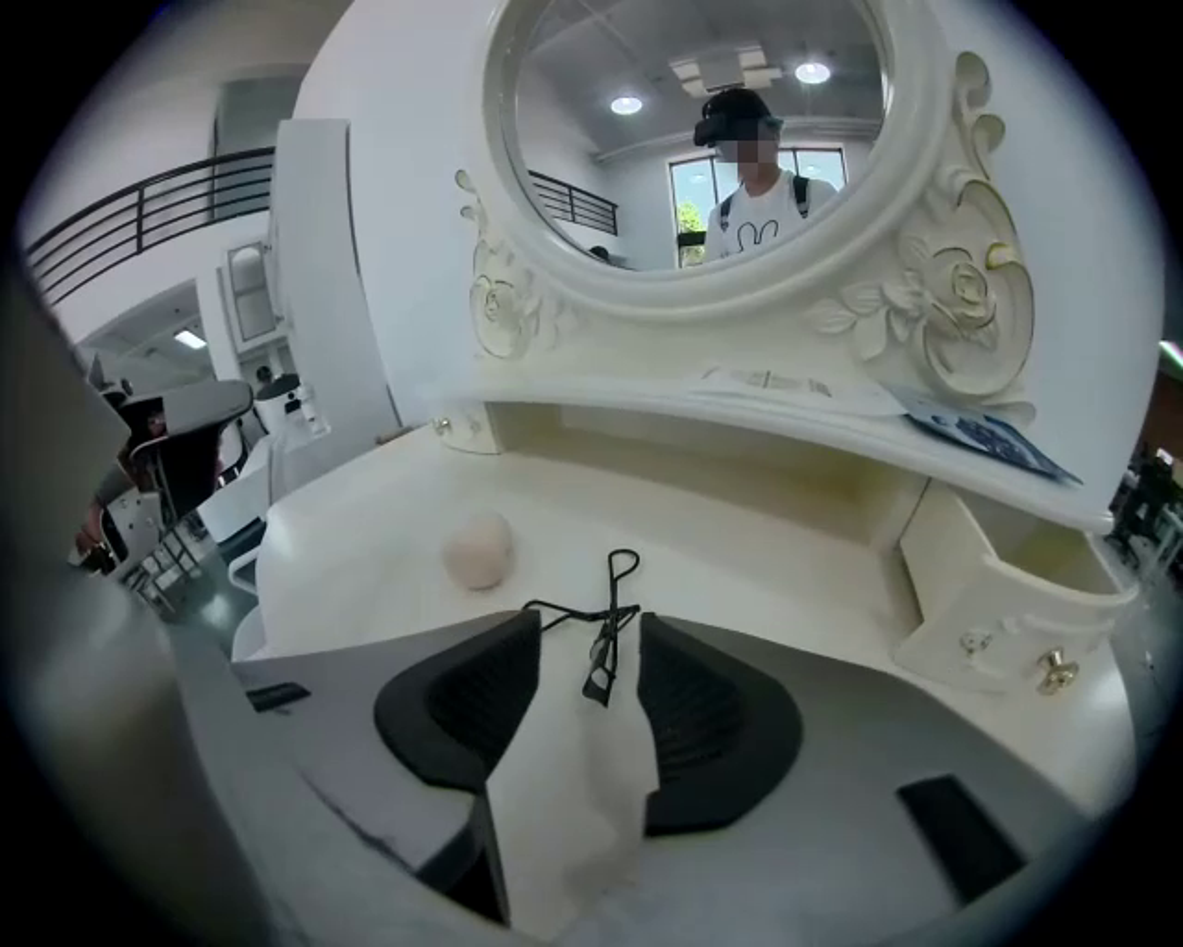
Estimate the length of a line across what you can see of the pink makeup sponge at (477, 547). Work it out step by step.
Actual size ≈ 4.4 cm
Edge pixels: (459, 525), (503, 580)
Size in the image = √((503 − 459)² + (580 − 525)²) = 70 px
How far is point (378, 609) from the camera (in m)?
0.151
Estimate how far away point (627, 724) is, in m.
0.094
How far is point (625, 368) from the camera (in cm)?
30.2
